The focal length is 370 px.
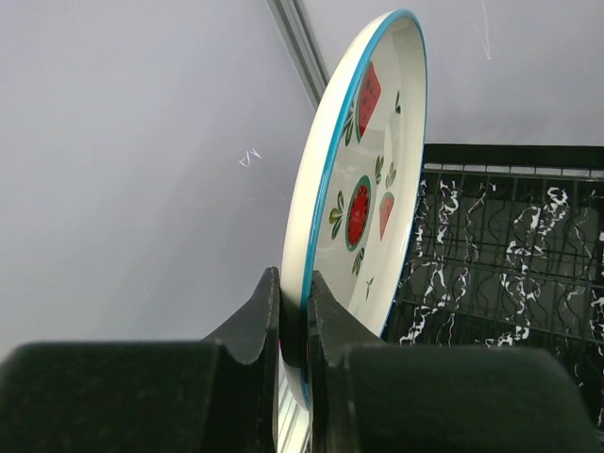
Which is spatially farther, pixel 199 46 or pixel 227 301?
pixel 227 301

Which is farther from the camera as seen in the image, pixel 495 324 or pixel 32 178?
pixel 495 324

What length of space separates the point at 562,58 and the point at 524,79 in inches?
1.74

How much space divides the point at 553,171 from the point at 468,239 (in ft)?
0.545

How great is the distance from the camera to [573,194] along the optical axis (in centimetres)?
56.1

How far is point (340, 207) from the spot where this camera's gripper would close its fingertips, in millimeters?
50

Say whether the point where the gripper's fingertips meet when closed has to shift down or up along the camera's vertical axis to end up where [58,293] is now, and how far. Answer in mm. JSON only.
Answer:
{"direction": "down", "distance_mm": 31}

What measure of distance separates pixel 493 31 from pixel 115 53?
0.400 meters

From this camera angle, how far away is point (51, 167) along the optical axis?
10.52 inches

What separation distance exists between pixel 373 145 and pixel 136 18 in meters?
0.244

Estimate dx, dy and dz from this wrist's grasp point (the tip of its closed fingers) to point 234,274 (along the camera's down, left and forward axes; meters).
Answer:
(0.037, 0.085, 0.318)

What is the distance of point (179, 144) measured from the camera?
366 millimetres

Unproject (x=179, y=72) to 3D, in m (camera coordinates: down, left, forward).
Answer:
(-0.152, 0.119, 0.353)

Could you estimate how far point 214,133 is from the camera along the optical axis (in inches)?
15.90

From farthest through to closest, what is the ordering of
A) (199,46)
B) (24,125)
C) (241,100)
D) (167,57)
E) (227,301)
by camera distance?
(227,301) > (241,100) > (199,46) > (167,57) > (24,125)

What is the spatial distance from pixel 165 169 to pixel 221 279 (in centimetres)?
15.5

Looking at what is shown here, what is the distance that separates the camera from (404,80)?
217 mm

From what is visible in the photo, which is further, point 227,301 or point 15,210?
point 227,301

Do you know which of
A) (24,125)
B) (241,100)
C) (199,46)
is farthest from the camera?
(241,100)

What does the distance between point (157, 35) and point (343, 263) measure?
10.85 inches

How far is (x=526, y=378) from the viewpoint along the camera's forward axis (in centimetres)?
3.2

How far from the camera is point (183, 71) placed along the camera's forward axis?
14.01 inches

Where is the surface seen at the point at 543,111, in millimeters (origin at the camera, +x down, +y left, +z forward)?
(-159, -322, 489)

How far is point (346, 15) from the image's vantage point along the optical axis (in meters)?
0.461

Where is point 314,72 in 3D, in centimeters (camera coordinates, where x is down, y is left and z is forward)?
(-23.1, -1.7, 53.6)

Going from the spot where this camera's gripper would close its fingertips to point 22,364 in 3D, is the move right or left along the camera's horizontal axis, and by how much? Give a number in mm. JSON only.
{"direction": "left", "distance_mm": 23}

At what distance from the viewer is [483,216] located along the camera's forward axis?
59.8 centimetres
